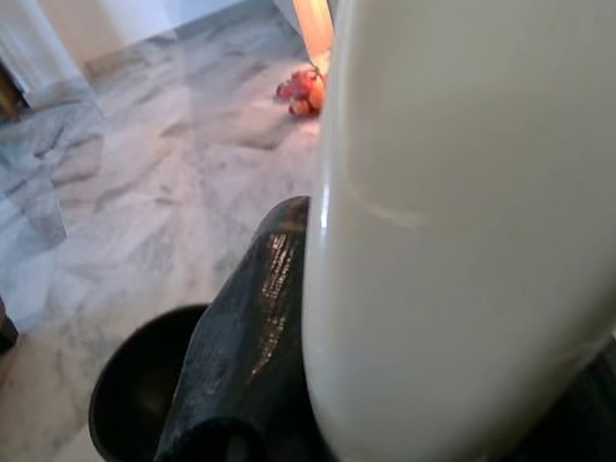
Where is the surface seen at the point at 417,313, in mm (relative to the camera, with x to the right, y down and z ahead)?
(13, 10, 61)

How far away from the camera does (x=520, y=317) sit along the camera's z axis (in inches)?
2.24

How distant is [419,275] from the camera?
0.060 metres

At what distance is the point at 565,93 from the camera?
52 mm

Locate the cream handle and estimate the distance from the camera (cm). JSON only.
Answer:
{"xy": [473, 193], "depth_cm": 5.6}

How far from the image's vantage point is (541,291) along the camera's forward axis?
0.056 meters

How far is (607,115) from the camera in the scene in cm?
5.1

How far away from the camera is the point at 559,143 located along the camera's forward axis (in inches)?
2.05

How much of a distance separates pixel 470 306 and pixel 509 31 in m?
0.031

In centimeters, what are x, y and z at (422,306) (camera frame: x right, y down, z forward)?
(1.4, 0.9, 6.1)

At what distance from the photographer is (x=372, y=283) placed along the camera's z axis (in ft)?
0.200

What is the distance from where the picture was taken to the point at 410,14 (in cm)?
5.8
